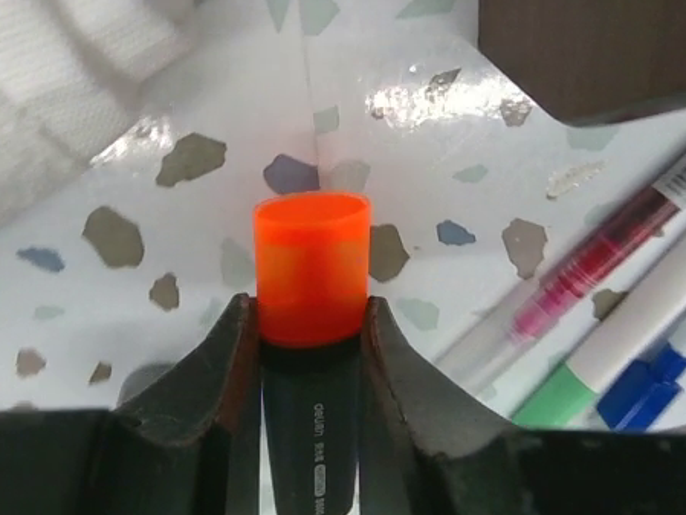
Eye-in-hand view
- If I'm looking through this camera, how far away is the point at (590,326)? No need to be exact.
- 19 centimetres
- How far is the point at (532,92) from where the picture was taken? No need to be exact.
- 11 centimetres
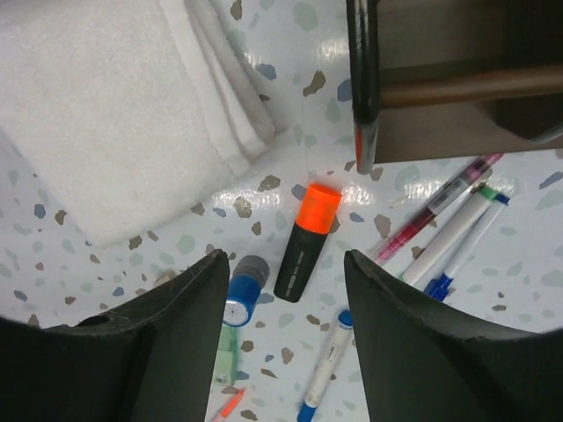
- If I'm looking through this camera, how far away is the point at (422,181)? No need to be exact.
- 25 centimetres
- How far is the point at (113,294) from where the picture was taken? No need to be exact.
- 34 centimetres
